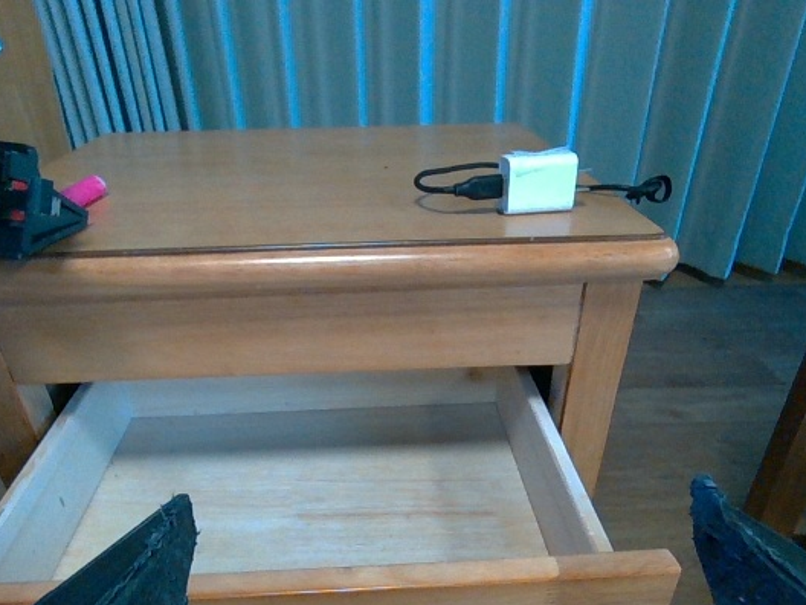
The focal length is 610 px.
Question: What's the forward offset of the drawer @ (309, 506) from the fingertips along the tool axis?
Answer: 27.0 centimeters

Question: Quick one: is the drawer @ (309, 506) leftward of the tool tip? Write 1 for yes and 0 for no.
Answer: 1

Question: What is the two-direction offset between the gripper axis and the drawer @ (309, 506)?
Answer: left by 6.5 centimeters; down by 24.5 centimeters

